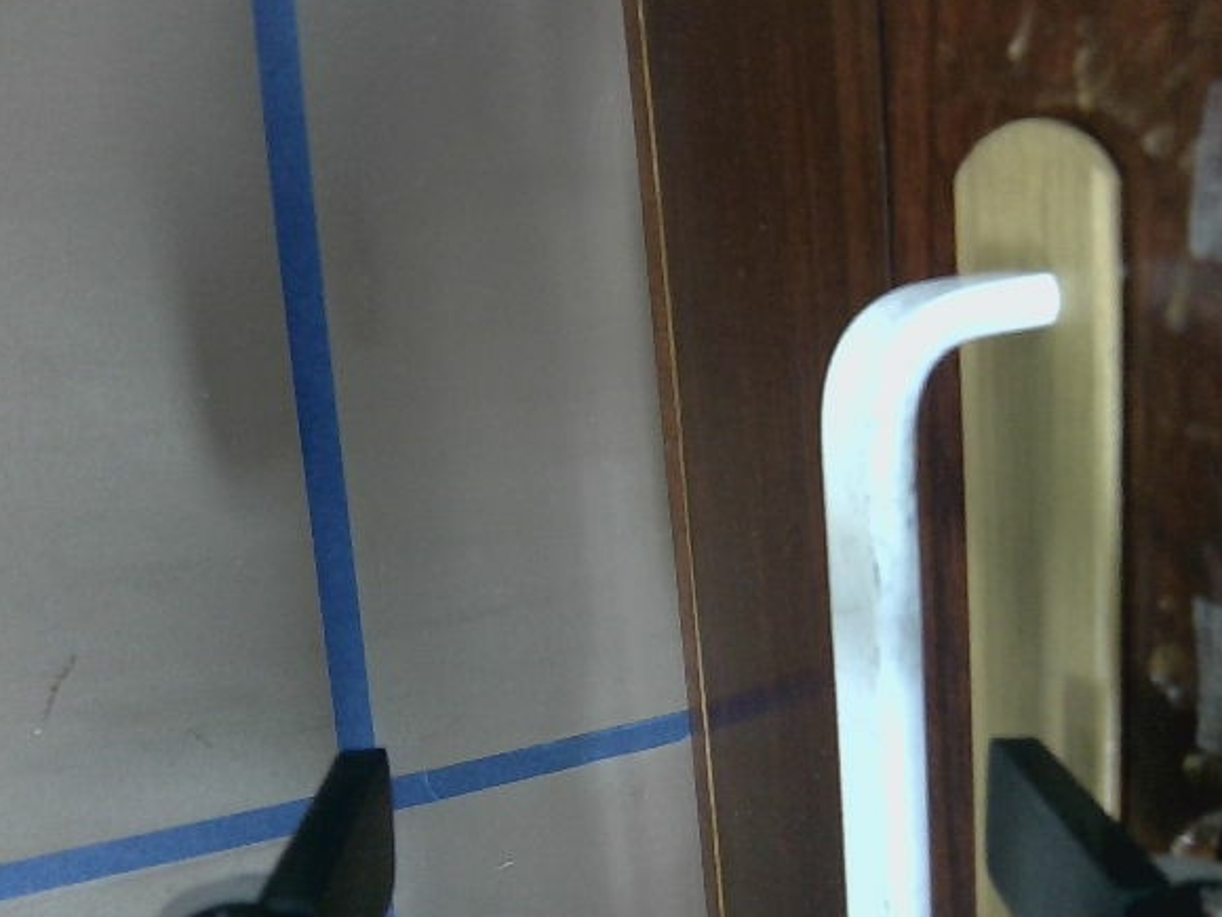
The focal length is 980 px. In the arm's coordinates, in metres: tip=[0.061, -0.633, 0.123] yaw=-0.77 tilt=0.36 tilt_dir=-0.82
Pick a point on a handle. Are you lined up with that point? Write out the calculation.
Handle: pixel (875, 601)
Going straight down, the gripper lands at: (495, 563)
Gap right in the image: about 0.017 m
Gap up in the image: about 0.034 m, after correcting for the viewing angle (in raw pixels, the point is below the landing spot)
Image right, in the arm's axes = (cos(yaw), sin(yaw)) = (cos(-0.77), sin(-0.77)) = (0.718, -0.696)
Image up, in the arm's axes = (-sin(yaw), cos(yaw)) = (0.696, 0.718)
Move = gap right * image right + gap up * image up = 0.017 * (0.718, -0.696) + 0.034 * (0.696, 0.718) = (0.036, 0.013) m
New position = tip + move = (0.061, -0.633) + (0.036, 0.013) = (0.097, -0.620) m
Distance to move = sqrt(0.036^2 + 0.013^2) = 0.038 m
Lined up (within 0.02 m)? 0.038 >= 0.02, so no
